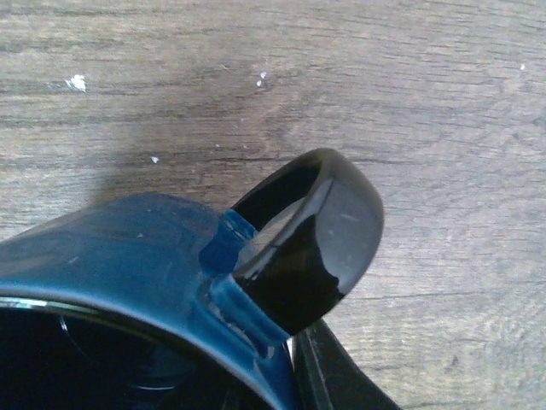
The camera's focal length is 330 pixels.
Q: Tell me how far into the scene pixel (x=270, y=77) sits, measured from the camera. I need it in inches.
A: 4.6 inches from the camera.
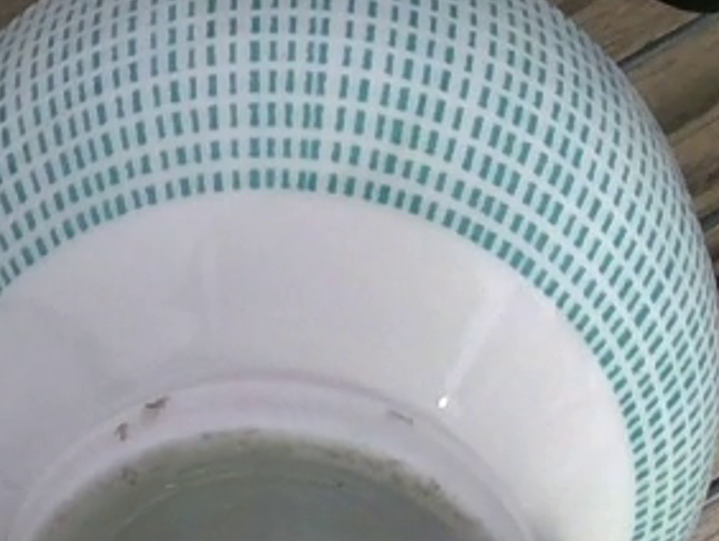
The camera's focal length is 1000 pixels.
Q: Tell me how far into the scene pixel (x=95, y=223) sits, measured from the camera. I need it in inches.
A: 3.5 inches from the camera.
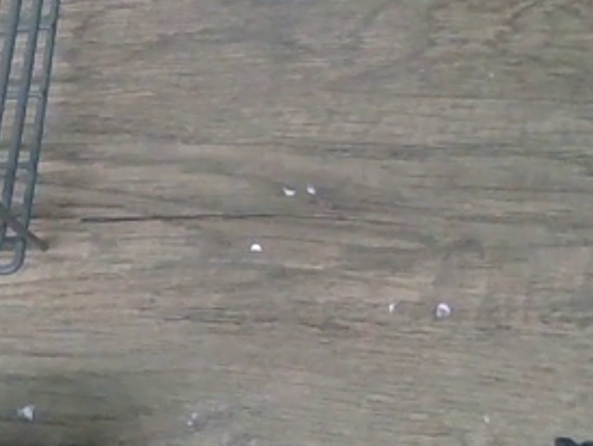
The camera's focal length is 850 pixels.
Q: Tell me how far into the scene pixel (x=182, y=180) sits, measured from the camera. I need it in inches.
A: 13.0 inches from the camera.
